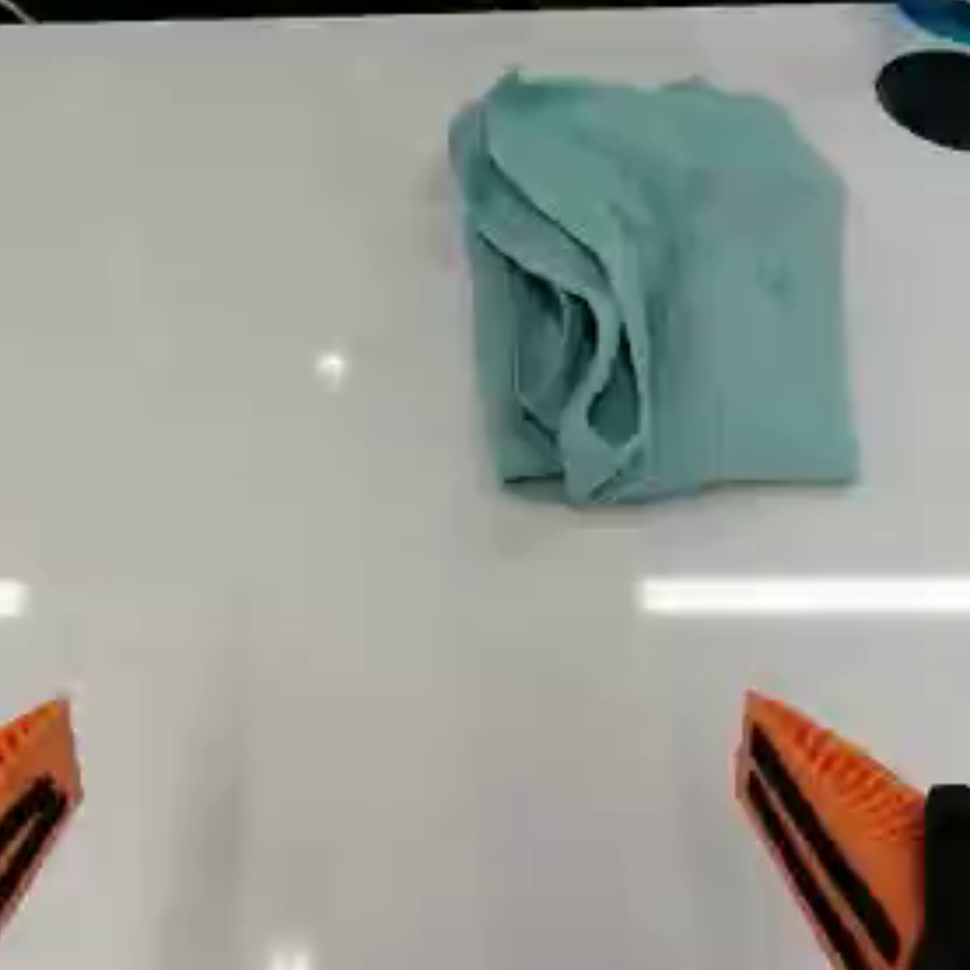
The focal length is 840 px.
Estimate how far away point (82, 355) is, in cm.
37.9
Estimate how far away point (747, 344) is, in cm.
35.0
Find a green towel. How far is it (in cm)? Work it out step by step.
Pixel: (653, 295)
Opposite edges: (473, 293), (841, 276)
Size in the image = √((841 − 473)² + (293 − 276)²) = 368 px
Actual size ≈ 16.3 cm
Distance from the camera = focal length × actual size ÷ size in the image = 840 × 16.3 ÷ 368 = 37.2 cm
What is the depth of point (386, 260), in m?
0.408
